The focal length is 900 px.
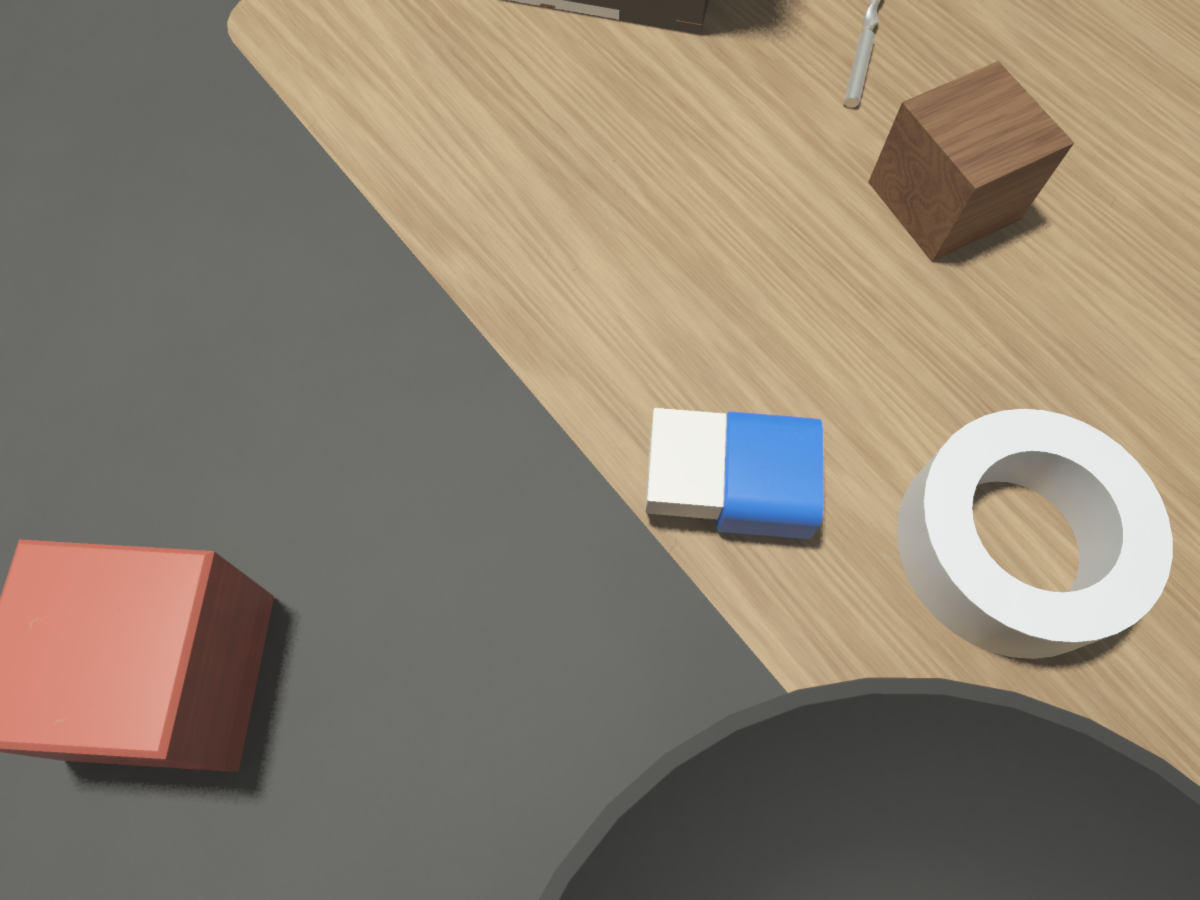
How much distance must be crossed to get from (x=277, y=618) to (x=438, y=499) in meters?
0.045

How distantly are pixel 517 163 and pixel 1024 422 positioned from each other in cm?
14.9

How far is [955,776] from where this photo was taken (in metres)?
0.176

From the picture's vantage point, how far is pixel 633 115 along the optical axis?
26.1 cm

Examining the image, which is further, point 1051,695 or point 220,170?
point 220,170

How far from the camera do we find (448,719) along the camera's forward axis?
0.640ft

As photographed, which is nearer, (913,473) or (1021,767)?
(1021,767)

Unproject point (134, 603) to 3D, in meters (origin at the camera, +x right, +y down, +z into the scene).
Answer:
(-0.086, 0.028, 0.166)

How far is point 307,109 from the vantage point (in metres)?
0.261

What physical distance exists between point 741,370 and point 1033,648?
92mm

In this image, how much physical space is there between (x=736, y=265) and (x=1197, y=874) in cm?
16.5

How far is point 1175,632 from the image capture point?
0.668 ft

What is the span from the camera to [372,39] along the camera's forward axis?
27.2 cm

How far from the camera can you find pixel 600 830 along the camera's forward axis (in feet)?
0.522

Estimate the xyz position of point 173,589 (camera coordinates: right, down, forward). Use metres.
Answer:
(-0.079, 0.026, 0.168)

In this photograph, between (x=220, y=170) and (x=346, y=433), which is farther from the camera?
(x=220, y=170)

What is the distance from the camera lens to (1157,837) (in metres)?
0.167
